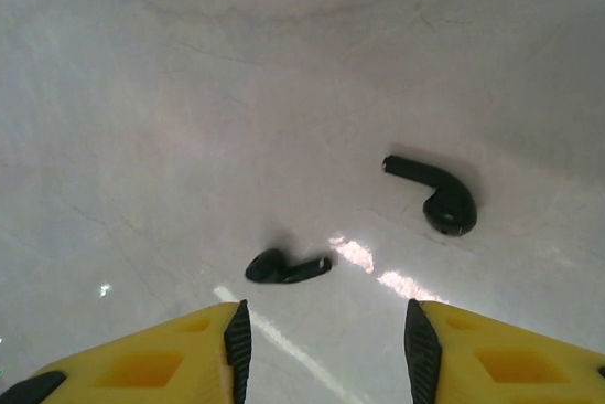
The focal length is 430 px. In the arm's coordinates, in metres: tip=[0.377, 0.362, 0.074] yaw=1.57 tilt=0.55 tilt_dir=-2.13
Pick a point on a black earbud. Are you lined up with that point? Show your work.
Black earbud: pixel (449, 209)
Where the gripper would land: (407, 238)
Error right in the picture ≈ 0.015 m
Error up in the picture ≈ 0.015 m
Picture right, in the arm's axes = (cos(yaw), sin(yaw)) = (cos(1.57), sin(1.57)) = (0.001, 1.000)
Picture up, in the arm's axes = (-sin(yaw), cos(yaw)) = (-1.000, 0.001)
Move = error right × picture right + error up × picture up = 0.015 × (0.001, 1.000) + 0.015 × (-1.000, 0.001) = (-0.015, 0.015) m
New position = tip + move = (0.377, 0.362) + (-0.015, 0.015) = (0.362, 0.377) m
Distance to move = √((-0.015)² + 0.015²) = 0.021 m
Lined up (within 0.02 m)? 0.021 ≥ 0.02, so no
